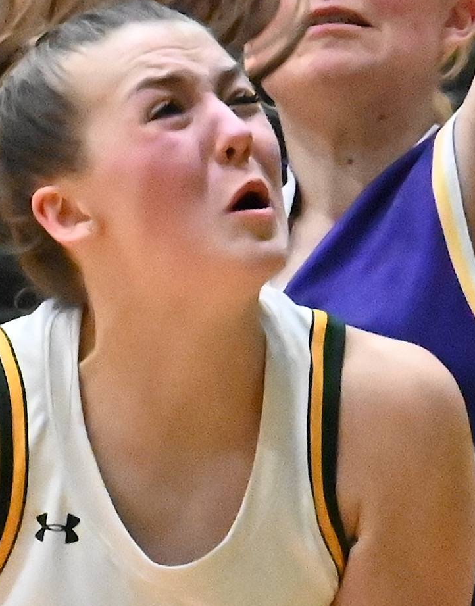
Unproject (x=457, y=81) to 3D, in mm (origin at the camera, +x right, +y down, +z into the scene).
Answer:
(586, -588, 13307)

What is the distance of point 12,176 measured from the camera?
16.4ft

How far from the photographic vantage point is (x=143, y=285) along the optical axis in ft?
15.5

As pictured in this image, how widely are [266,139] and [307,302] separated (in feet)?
2.38

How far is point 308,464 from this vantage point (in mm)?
4736

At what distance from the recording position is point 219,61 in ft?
15.8

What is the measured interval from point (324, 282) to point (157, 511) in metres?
0.73

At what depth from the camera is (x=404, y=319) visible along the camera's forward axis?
5207 millimetres

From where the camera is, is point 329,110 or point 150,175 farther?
point 329,110

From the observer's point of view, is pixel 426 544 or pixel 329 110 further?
pixel 329 110

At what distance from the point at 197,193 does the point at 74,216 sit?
9.5 inches

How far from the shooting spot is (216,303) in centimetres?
465

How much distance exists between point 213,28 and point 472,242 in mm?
351

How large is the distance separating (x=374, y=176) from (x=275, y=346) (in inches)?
36.8

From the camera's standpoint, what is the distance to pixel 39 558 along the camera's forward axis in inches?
184

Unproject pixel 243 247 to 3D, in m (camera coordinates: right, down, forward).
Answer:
(0.01, -0.05, 4.54)

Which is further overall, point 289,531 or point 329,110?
point 329,110

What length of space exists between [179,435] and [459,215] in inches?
20.9

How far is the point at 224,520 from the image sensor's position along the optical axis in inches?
187

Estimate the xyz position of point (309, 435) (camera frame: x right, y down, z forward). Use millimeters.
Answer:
(69, 127, 4745)

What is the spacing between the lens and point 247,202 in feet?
15.2
